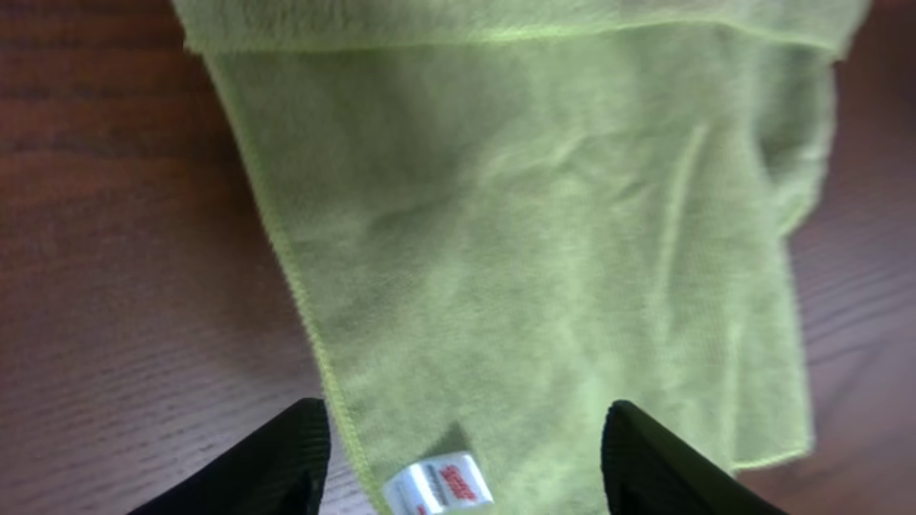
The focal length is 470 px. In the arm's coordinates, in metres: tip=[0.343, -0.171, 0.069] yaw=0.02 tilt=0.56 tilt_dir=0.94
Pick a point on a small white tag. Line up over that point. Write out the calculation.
Small white tag: pixel (437, 487)
Where the gripper would land: (385, 349)
Offset right in the image ≈ 0.019 m
Offset up in the image ≈ -0.051 m
Image right, in the arm's axes = (cos(yaw), sin(yaw)) = (cos(0.02), sin(0.02)) = (1.000, 0.020)
Image up, in the arm's axes = (-sin(yaw), cos(yaw)) = (-0.020, 1.000)
Move = offset right * image right + offset up * image up = 0.019 * (1.000, 0.020) + (-0.051) * (-0.020, 1.000) = (0.020, -0.051) m
New position = tip + move = (0.343, -0.171) + (0.020, -0.051) = (0.363, -0.222) m
Distance to move = sqrt(0.020^2 + (-0.051)^2) = 0.055 m
Lined up to begin with (within 0.02 m)? 0.055 >= 0.02, so no
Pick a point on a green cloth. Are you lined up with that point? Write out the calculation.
Green cloth: pixel (536, 162)
Where the gripper would land: (385, 349)
Offset right in the image ≈ 0.056 m
Offset up in the image ≈ 0.070 m
Image right, in the arm's axes = (cos(yaw), sin(yaw)) = (cos(0.02), sin(0.02)) = (1.000, 0.020)
Image up, in the arm's axes = (-sin(yaw), cos(yaw)) = (-0.020, 1.000)
Move = offset right * image right + offset up * image up = 0.056 * (1.000, 0.020) + 0.070 * (-0.020, 1.000) = (0.055, 0.071) m
New position = tip + move = (0.343, -0.171) + (0.055, 0.071) = (0.398, -0.100) m
Distance to move = sqrt(0.055^2 + 0.071^2) = 0.090 m
Lined up (within 0.02 m)? 0.090 >= 0.02, so no
